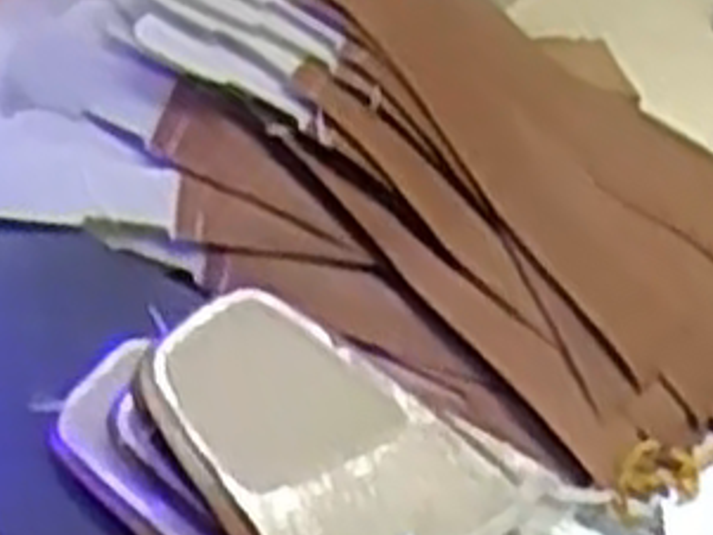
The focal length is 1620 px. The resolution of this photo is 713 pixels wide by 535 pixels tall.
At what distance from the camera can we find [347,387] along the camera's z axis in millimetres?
392

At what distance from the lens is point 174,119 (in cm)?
47.9

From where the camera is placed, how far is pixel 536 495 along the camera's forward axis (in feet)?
1.350

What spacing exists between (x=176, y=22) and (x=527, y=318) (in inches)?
5.11

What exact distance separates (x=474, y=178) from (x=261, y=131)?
6.2 cm

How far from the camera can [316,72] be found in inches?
18.26

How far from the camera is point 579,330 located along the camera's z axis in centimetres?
45.6

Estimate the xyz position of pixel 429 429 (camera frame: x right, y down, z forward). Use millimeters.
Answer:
(18, 39, 395)

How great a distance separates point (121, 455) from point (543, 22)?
202 mm

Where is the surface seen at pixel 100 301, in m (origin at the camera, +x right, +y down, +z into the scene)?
(-0.072, 0.010, 0.472)

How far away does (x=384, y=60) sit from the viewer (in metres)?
0.467

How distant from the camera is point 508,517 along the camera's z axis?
0.404 metres

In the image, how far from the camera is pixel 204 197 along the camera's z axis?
472 millimetres

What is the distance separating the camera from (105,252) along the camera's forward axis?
0.472 metres

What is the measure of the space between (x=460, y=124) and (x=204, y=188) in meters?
0.075

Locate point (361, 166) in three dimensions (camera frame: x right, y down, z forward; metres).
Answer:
(0.002, -0.028, 0.464)

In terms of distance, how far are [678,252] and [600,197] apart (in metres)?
0.028
